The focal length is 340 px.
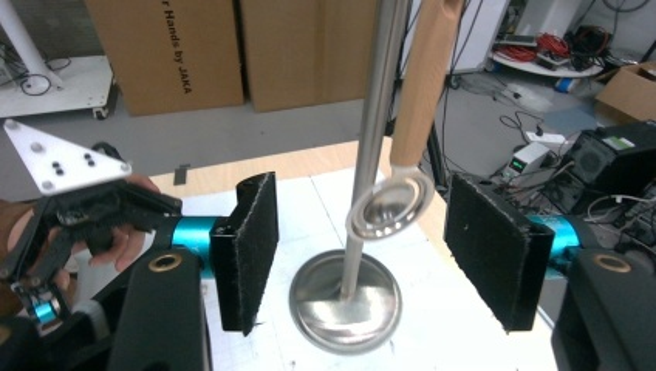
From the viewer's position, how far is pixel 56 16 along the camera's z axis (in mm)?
2166

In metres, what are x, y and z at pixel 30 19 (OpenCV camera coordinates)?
(-1.889, -1.054, 2.128)

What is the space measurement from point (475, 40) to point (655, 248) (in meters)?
1.604

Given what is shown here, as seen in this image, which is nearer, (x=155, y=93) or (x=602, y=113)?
(x=155, y=93)

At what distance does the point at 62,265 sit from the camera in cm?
28.2

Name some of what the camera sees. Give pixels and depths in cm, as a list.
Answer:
- wooden-handled utensil [418, 99]: 18.2 cm

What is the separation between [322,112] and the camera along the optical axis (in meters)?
1.973

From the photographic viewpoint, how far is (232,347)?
0.391 m

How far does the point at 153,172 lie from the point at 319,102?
3.325 ft

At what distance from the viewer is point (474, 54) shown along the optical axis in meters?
2.375

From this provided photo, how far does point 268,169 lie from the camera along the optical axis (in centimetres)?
64.4

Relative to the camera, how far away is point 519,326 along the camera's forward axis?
76 mm

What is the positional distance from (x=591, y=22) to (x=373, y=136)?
11.046 ft

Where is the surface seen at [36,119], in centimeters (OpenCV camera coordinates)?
(-153.0, -34.3, 175.3)

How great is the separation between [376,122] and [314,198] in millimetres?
348

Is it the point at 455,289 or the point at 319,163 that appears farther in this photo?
the point at 319,163

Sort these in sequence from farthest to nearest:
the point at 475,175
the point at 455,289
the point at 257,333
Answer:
the point at 475,175 > the point at 455,289 > the point at 257,333

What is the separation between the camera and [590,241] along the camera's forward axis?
0.073 metres
